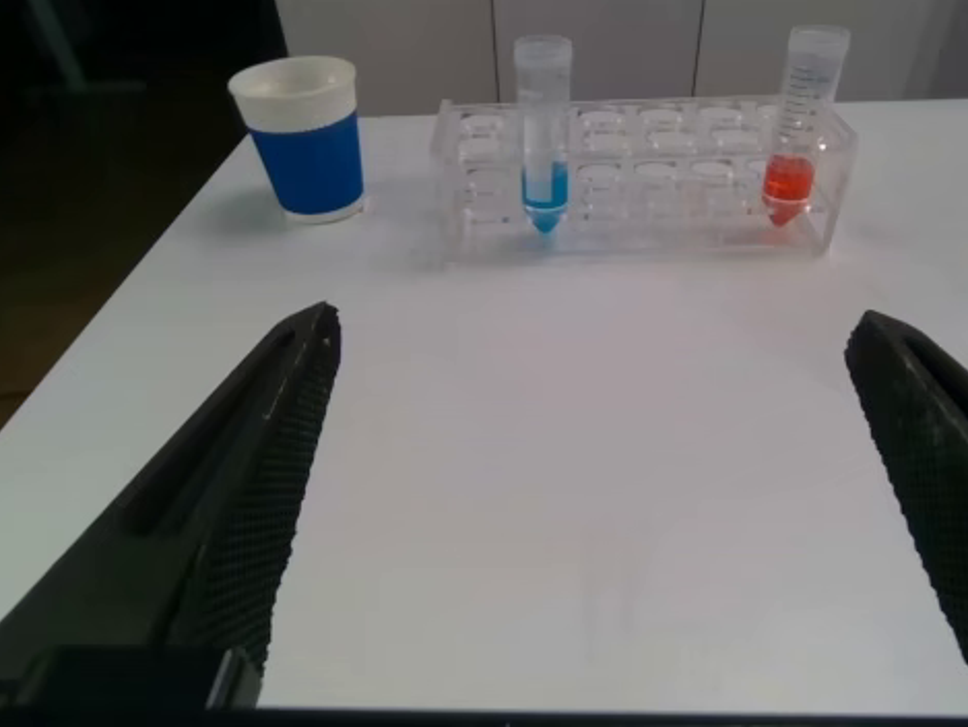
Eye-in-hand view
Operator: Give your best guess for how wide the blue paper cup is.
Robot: approximately 62 millimetres
